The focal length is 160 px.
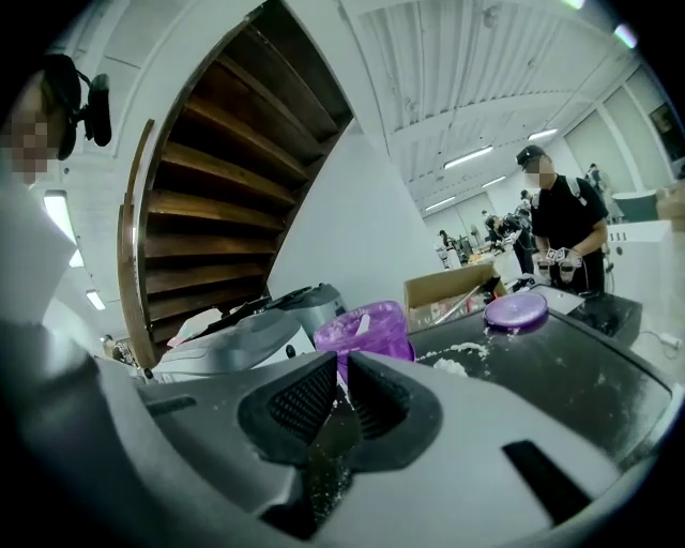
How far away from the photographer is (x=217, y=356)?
0.33 meters

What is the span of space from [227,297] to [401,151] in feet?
10.27

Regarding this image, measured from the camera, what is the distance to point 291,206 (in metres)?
1.50

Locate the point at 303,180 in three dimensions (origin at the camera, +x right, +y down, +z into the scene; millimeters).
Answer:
(-367, -867, 1411)

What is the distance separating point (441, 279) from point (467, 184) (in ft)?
14.18

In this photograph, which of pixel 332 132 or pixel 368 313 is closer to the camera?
pixel 368 313

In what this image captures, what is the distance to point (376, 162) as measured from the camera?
1.34 metres

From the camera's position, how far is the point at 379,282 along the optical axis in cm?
148.4

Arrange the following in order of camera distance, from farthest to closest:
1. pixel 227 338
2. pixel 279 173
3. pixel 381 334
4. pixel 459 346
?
pixel 279 173 → pixel 227 338 → pixel 459 346 → pixel 381 334

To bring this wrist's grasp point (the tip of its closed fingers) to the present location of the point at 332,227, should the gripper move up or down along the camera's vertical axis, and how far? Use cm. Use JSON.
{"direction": "up", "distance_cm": 46.5}

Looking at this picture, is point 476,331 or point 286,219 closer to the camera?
point 476,331

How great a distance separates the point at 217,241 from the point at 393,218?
1498mm

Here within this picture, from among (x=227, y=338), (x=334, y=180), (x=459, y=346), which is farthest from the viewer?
(x=334, y=180)

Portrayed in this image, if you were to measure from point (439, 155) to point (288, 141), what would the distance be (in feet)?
9.74

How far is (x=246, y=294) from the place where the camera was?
65.23 inches

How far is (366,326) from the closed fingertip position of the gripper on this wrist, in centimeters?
13.9

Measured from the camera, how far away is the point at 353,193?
1424 mm

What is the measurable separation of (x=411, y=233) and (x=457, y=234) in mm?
3670

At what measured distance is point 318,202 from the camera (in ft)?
4.93

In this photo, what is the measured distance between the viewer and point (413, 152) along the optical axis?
2.25 meters

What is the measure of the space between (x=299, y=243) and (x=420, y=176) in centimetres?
322.4

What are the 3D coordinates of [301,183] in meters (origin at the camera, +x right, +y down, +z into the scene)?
(-0.397, -0.856, 1.449)

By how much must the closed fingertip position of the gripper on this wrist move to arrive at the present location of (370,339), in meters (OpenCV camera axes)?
(0.047, 0.041, 0.101)

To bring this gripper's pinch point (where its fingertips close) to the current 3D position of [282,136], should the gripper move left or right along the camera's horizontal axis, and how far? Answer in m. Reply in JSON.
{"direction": "left", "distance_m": 0.451}

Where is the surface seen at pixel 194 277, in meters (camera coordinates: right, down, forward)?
(-1.160, 0.057, 1.008)

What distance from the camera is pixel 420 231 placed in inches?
54.01

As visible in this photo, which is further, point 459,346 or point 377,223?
point 377,223
